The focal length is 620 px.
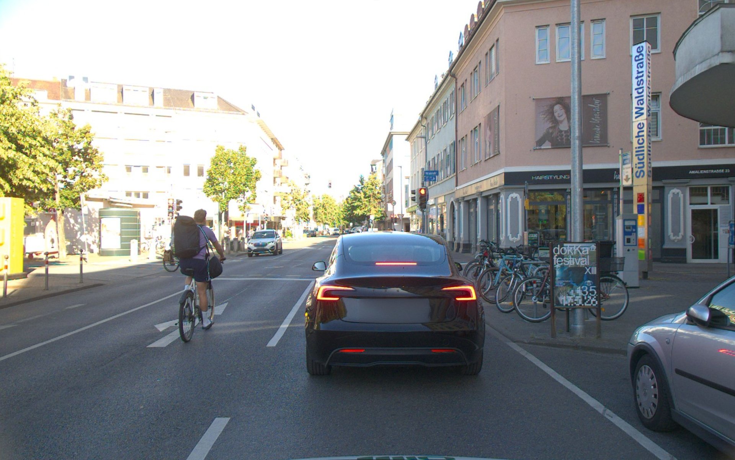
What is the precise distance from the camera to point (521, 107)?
89.3 ft

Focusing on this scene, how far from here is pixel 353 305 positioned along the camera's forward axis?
18.8 feet

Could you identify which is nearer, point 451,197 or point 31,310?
point 31,310

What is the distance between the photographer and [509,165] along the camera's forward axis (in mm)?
27377

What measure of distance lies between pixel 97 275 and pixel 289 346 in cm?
1686

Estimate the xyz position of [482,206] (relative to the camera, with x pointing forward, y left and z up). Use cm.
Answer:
(3243, -573, 99)

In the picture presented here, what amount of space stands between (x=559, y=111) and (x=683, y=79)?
1700 centimetres

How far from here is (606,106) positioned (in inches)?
1027

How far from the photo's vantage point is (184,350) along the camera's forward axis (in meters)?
7.79

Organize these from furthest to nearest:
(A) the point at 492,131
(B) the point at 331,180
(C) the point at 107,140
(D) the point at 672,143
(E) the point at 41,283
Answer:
(C) the point at 107,140
(B) the point at 331,180
(A) the point at 492,131
(D) the point at 672,143
(E) the point at 41,283

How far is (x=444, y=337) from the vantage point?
5737 mm

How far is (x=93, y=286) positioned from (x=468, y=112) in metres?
23.7

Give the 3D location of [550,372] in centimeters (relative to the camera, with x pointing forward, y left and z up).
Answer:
(659, -189, -148)

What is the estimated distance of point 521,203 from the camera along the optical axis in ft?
89.1

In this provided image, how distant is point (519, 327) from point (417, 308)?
165 inches

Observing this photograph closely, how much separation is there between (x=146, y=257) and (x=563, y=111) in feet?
78.2

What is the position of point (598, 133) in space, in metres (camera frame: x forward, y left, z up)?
(26.16, -9.50, 3.74)

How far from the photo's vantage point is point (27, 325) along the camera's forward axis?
10.5 meters

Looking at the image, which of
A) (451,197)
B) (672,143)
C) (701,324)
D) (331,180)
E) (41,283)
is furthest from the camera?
(331,180)

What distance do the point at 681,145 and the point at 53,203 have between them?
30976mm

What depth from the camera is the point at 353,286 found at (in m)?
5.70

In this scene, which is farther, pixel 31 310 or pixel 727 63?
pixel 31 310

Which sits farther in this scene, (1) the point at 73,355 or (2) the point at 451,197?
(2) the point at 451,197
